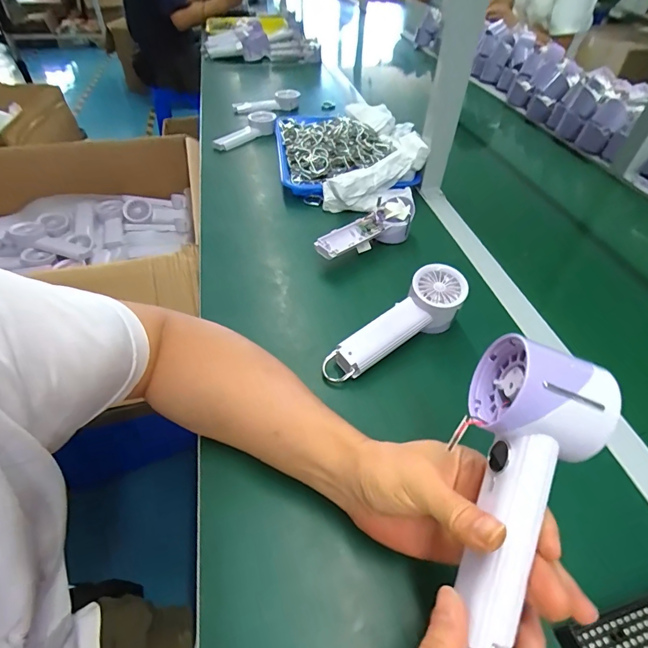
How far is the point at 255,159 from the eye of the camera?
2.664 ft

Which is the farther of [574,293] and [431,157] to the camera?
[574,293]

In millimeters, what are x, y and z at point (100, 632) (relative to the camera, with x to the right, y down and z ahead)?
(-224, 310, 391)

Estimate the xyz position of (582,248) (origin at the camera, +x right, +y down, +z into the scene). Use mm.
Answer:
(625, -181, 947)

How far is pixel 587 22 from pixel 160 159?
1.805m

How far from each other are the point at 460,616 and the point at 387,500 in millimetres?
72

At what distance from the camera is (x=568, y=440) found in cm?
22.4

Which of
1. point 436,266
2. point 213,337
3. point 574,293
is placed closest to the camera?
point 213,337

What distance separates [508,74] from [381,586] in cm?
137.0

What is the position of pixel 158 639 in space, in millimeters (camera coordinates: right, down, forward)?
(-168, 320, 395)

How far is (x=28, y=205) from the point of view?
3.006ft

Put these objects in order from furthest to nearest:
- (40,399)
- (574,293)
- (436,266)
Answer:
(574,293), (436,266), (40,399)

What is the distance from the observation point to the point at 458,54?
0.574 metres

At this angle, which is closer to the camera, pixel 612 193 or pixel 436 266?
pixel 436 266

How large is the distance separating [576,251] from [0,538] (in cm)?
113.8

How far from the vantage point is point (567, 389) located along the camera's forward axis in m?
0.219

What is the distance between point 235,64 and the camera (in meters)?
1.318

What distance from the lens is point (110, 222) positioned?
0.916 m

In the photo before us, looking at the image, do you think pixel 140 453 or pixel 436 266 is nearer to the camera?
pixel 436 266

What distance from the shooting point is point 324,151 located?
0.741m

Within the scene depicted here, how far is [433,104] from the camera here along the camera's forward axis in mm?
664

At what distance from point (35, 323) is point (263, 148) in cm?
72.8

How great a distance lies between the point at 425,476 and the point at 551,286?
99.0cm
